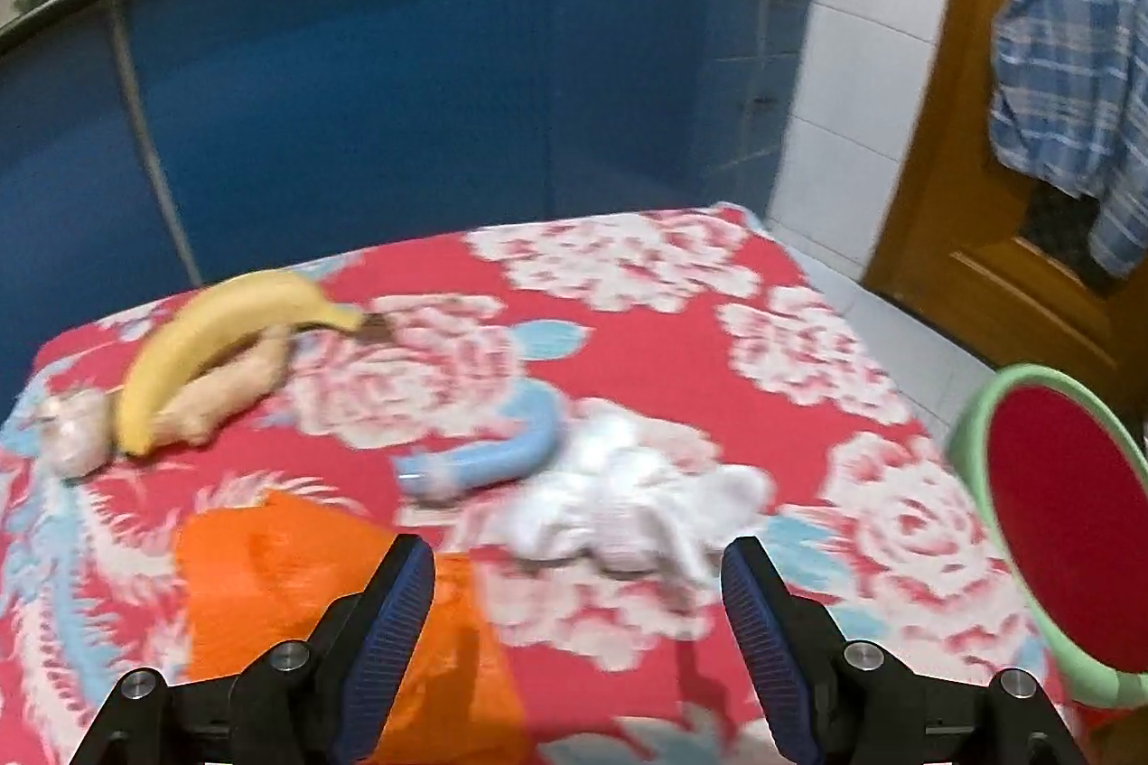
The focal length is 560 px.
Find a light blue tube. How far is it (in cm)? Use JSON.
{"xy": [488, 459], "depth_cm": 21.3}
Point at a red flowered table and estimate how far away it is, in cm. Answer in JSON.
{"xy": [686, 343], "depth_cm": 28.6}
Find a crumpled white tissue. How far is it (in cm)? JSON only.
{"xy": [632, 505], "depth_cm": 17.8}
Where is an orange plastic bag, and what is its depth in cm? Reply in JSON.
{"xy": [297, 596], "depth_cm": 13.5}
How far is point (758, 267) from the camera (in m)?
0.338
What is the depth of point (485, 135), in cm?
60.4
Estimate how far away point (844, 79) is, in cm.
100.0
